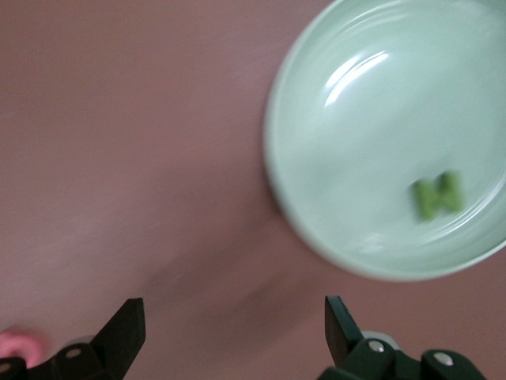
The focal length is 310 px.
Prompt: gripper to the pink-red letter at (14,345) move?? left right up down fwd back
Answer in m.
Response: 0.18 m left, 0.07 m down and 0.07 m forward to get there.

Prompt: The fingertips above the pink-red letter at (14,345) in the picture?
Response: Yes.

